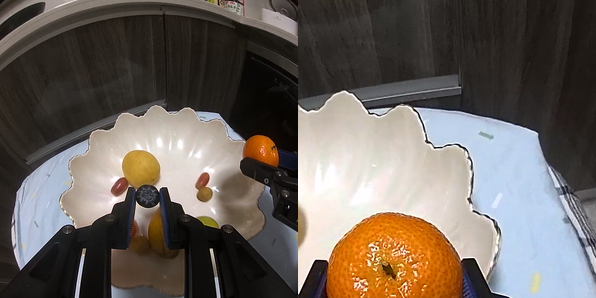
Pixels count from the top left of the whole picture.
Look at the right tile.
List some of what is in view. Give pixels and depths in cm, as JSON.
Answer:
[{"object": "large orange tangerine", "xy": [395, 280], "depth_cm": 8.9}, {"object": "pale blue cloth", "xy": [520, 196], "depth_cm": 26.5}]

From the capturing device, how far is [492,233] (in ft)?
0.565

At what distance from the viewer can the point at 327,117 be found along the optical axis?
0.273 m

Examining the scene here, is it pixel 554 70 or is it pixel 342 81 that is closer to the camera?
pixel 342 81

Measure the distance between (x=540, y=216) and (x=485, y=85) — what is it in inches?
12.40

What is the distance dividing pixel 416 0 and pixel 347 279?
40.0 cm

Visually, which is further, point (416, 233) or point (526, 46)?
point (526, 46)

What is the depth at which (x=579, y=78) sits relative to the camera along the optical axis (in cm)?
54.4

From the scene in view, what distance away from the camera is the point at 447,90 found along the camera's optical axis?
1.695 feet

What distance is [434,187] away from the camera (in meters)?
0.228

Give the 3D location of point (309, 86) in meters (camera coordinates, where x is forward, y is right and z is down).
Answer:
(0.468, -0.202, -0.096)

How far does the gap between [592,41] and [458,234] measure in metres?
0.442

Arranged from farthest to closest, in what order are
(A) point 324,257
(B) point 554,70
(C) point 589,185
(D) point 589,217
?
(D) point 589,217
(C) point 589,185
(B) point 554,70
(A) point 324,257

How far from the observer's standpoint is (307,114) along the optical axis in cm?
27.4

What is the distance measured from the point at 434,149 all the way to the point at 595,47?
1.353ft

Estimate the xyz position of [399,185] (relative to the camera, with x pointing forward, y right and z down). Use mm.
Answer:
(250, -36, 28)

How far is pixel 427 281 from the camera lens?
92 mm

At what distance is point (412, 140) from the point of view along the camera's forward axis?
0.248m
